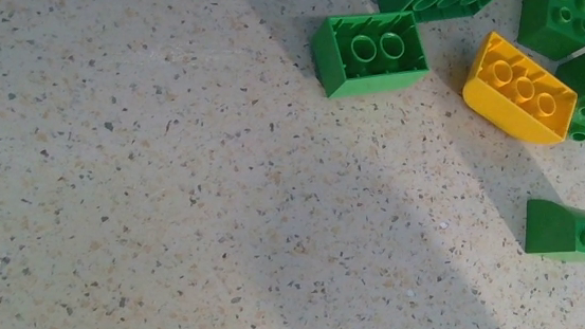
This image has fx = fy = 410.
With x counting up from the image's left edge, would assigning the small green brick at 580,73's x to the green lego at 368,53 by mistake give an x that is too large or too small?
too large
If I drag the green lego at 368,53 straight away from the small green brick at 580,73, which way does it move in the image, left or right?
left
